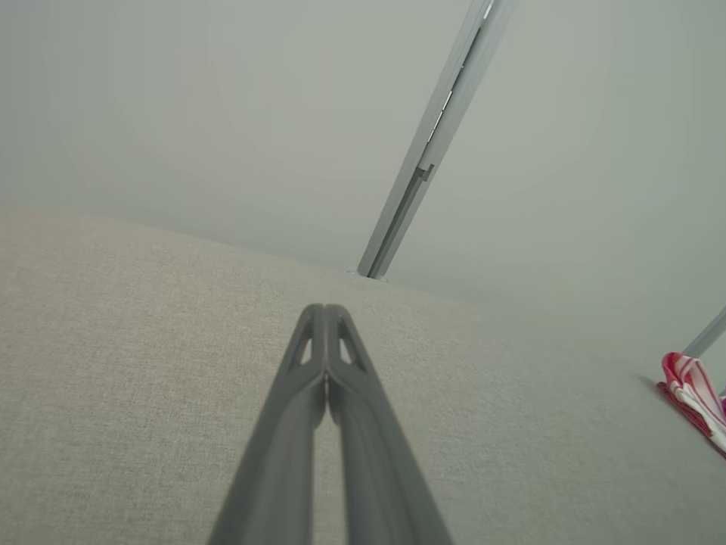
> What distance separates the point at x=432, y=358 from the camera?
about 360 millimeters
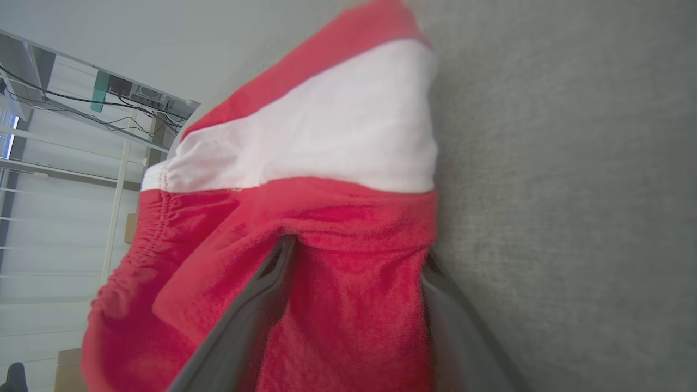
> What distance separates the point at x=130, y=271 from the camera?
about 128 millimeters
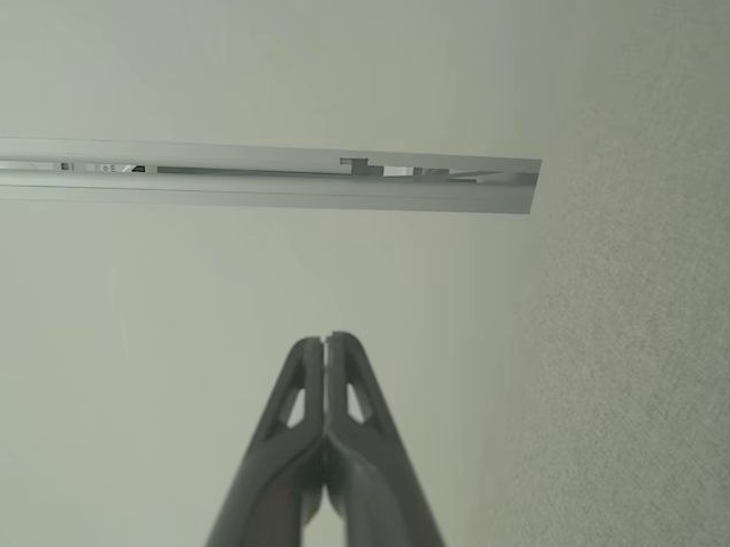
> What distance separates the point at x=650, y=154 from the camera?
about 238 millimeters
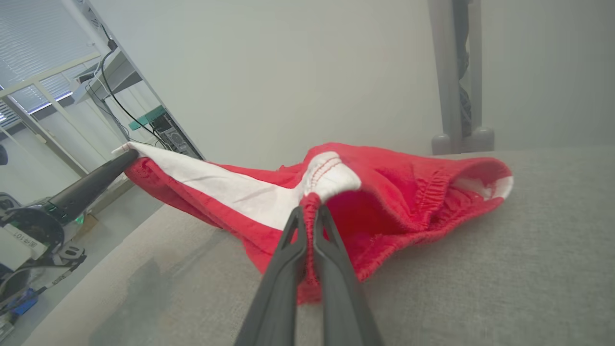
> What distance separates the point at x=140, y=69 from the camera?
about 847 millimeters
